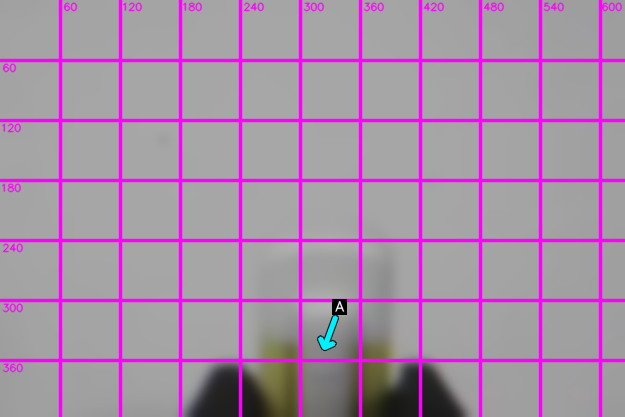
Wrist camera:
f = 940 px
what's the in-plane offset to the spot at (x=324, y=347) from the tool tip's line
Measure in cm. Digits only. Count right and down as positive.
[0.1, -1.2]
